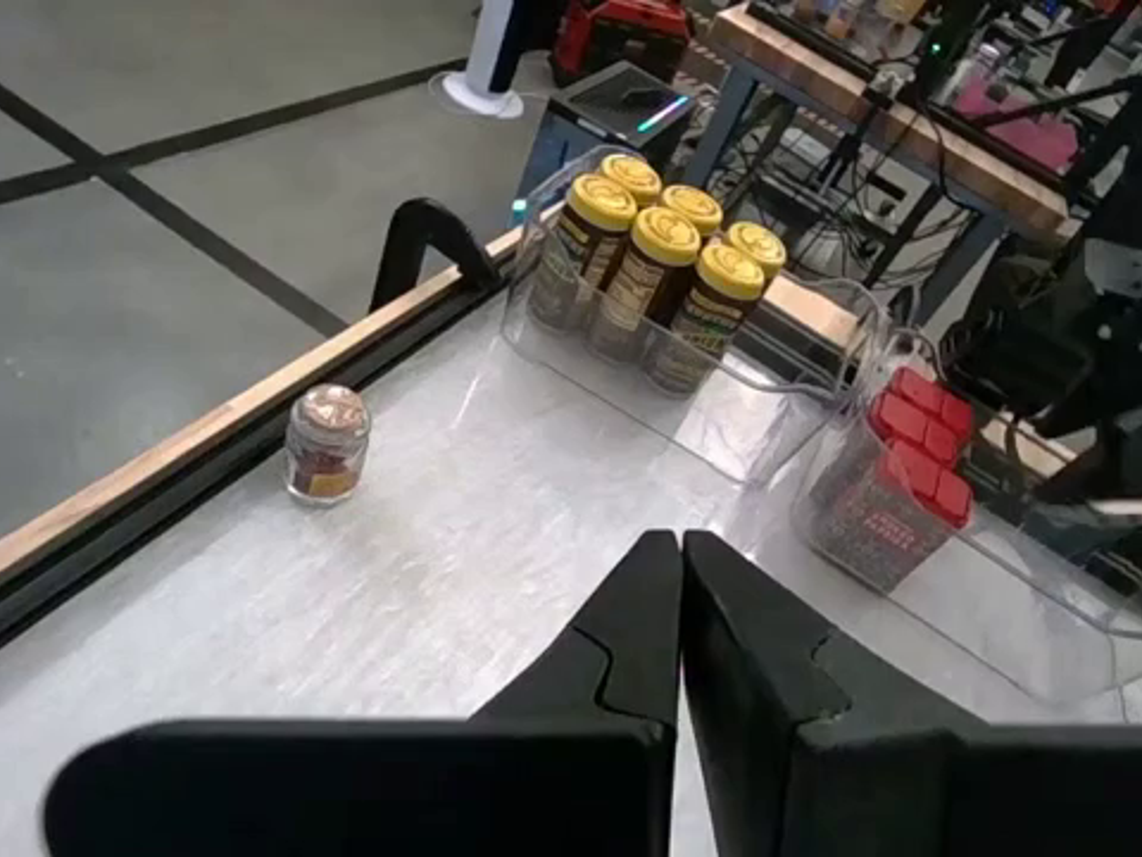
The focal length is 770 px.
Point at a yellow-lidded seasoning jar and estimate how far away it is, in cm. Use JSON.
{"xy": [664, 236], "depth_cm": 52.8}
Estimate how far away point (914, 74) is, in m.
1.60
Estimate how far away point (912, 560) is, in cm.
51.0
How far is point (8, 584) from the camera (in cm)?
32.1
